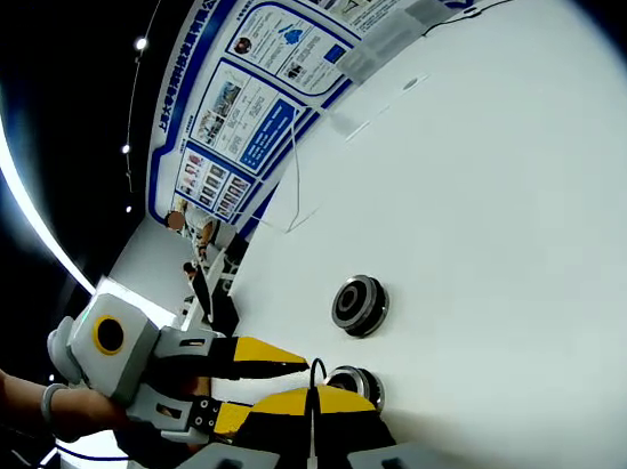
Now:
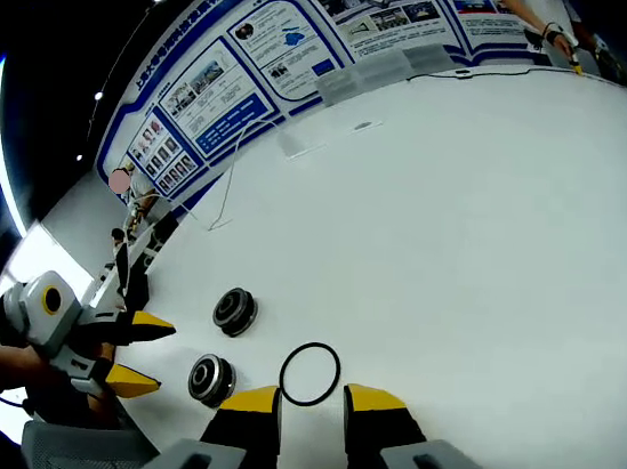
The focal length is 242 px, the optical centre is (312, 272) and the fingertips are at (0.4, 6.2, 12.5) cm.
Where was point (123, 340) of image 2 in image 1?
[229, 375]
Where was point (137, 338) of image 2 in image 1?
[248, 375]
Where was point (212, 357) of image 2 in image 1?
[349, 370]
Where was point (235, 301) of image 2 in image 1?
[361, 293]
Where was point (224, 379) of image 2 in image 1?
[372, 395]
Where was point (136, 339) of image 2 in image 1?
[247, 376]
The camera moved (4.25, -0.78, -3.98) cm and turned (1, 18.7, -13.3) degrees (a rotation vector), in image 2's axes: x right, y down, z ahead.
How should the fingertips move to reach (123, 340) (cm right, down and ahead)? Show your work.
Match in image 1: (229, 375)
Lens distortion: too large to triangulate
Estimated depth ≈ 18.2 cm
Right of the camera ≈ -19.0 cm
Down from the camera ≈ 6.8 cm
From the fingertips = (right, down, depth) − fingertips = (-19.0, 6.8, 18.2) − (0.4, 6.2, 12.5) = (-19.4, 0.6, 5.7) cm
Between the fingers? no
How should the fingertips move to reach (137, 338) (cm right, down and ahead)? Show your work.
Match in image 1: (248, 375)
Lens distortion: too large to triangulate
Estimated depth ≈ 18.7 cm
Right of the camera ≈ -17.3 cm
Down from the camera ≈ 6.5 cm
From the fingertips = (right, down, depth) − fingertips = (-17.3, 6.5, 18.7) − (0.4, 6.2, 12.5) = (-17.7, 0.3, 6.2) cm
Between the fingers? no
